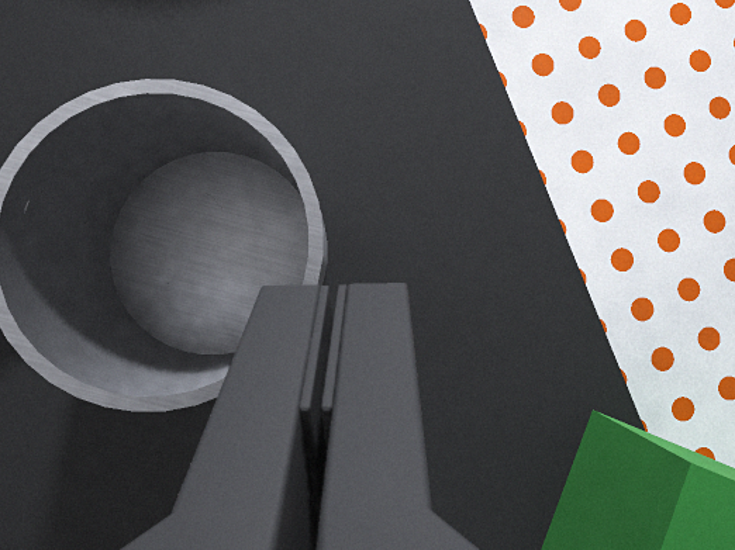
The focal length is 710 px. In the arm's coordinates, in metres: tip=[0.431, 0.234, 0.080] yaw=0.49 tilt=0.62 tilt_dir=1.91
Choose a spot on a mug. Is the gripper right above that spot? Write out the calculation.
Mug: pixel (142, 239)
Spot straight below the gripper: (337, 306)
Offset right in the picture: about -0.058 m
Offset up in the picture: about 0.022 m
Picture right, in the arm's axes = (cos(yaw), sin(yaw)) = (cos(0.49), sin(0.49)) = (0.882, 0.471)
Picture up, in the arm's axes = (-sin(yaw), cos(yaw)) = (-0.471, 0.882)
Move = offset right * picture right + offset up * picture up = -0.058 * (0.882, 0.471) + 0.022 * (-0.471, 0.882) = (-0.062, -0.008) m
Target = tip + move = (0.431, 0.234) + (-0.062, -0.008) = (0.369, 0.226) m
Distance to move = sqrt((-0.062)^2 + (-0.008)^2) = 0.063 m
Lined up (within 0.02 m)? 0.063 >= 0.02, so no
